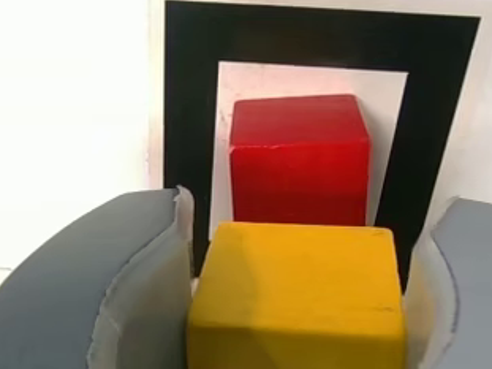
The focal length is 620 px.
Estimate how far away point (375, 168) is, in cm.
21.7
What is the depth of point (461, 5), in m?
0.185
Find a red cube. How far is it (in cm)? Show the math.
Position in the image: (299, 157)
Endpoints: (230, 159), (370, 159)
Size in pixels = 370 - 230 = 140 px
True size ~ 3.9 cm
Depth = focal length * true size / size in pixels = 620 * 3.9 / 140 = 17.3 cm
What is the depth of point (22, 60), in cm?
20.8
